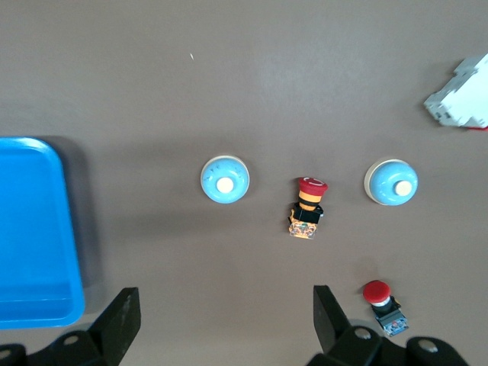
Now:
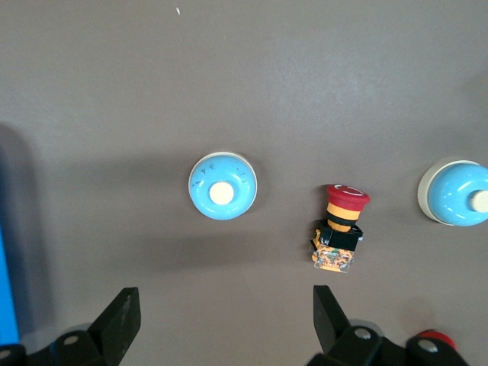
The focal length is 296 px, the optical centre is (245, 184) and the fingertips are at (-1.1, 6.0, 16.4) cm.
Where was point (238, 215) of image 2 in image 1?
[236, 200]
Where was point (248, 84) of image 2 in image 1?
[242, 107]
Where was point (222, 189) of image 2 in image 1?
[225, 182]
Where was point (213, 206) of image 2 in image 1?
[219, 194]
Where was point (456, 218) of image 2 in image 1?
[387, 200]
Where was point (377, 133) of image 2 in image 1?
[334, 140]
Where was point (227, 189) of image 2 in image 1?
[229, 182]
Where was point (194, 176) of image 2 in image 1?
[205, 173]
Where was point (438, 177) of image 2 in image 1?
[376, 171]
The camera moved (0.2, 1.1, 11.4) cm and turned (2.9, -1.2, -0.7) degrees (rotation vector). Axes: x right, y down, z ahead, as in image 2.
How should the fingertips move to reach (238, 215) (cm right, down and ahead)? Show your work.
In image 1: (236, 200)
Lens distortion: small
Without the rotation = (236, 200) rotated by (-2.9, 1.2, 0.7) degrees = (242, 215)
Disparity in x = 242 − 238 = 4 px, too small to triangulate
Estimated depth ≈ 26.2 cm
Right of the camera = (x − centre x) × depth / focal length = (238 − 245) × 26.2 / 296 = -0.6 cm
Down from the camera = (y − centre y) × depth / focal length = (215 − 184) × 26.2 / 296 = 2.7 cm
Offset = (right, down, depth) − fingertips = (-0.6, 2.7, 26.2) − (-1.1, 6.0, 16.4) = (0.5, -3.3, 9.8) cm
Between the fingers? no
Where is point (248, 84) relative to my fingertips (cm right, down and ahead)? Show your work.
In image 1: (242, 107)
Lens distortion: small
Without the rotation = (242, 107) rotated by (-2.9, 1.2, 0.7) degrees = (249, 123)
Disparity in y = 123 − 84 = 39 px
Pixels from centre = 123 − 184 = -61 px
Depth = (focal length × move down − pixels from centre × move ahead) / disparity = (296 × 1.1 − (-61) × 11.4) / 39 = (325.6 − (-695.4)) / 39 = 1021 / 39 = 26.2 cm
Right of the camera = (x − centre x) × depth / focal length = (248 − 245) × 26.2 / 296 = 0.3 cm
Down from the camera = (y − centre y) × depth / focal length = (84 − 184) × 26.2 / 296 = -8.9 cm
Offset = (right, down, depth) − fingertips = (0.3, -8.9, 26.2) − (-1.1, 6.0, 16.4) = (1.4, -14.9, 9.8) cm
Between the fingers? no
